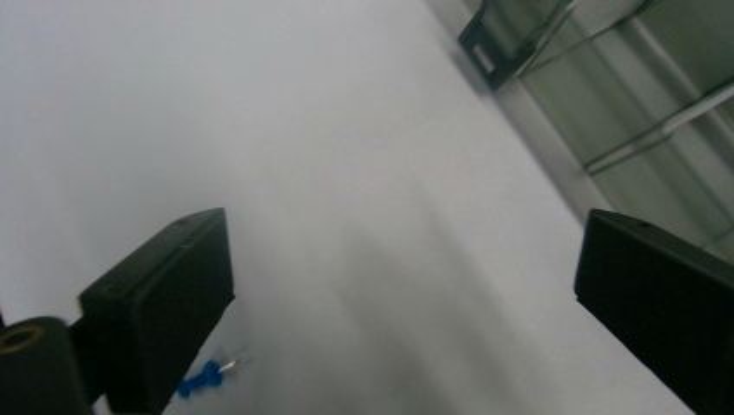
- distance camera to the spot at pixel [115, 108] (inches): 6.0
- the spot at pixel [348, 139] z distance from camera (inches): 5.9
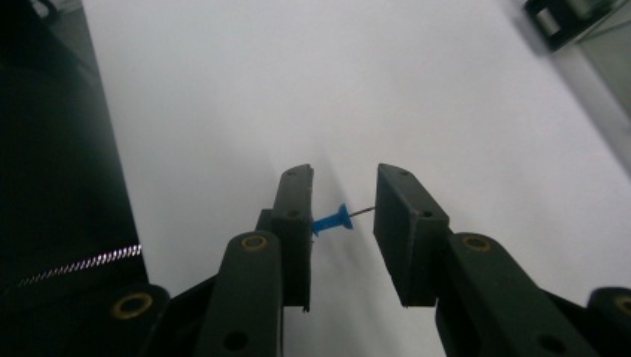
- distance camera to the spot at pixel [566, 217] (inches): 5.3
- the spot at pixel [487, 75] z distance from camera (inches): 5.9
